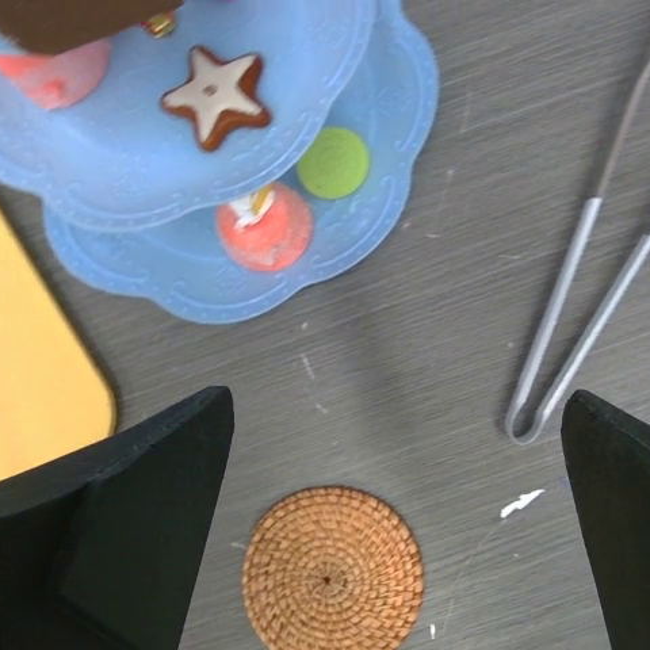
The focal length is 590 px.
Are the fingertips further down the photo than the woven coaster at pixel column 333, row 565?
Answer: no
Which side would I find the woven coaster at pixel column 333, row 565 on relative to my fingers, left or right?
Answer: left
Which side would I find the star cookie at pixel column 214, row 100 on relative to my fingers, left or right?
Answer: left
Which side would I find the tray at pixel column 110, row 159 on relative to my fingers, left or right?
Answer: left
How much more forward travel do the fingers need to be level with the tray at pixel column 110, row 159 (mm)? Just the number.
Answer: 146
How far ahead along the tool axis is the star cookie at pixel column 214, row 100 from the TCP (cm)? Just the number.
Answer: 15.9
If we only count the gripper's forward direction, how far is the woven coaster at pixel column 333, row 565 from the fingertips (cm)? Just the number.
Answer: 3.2
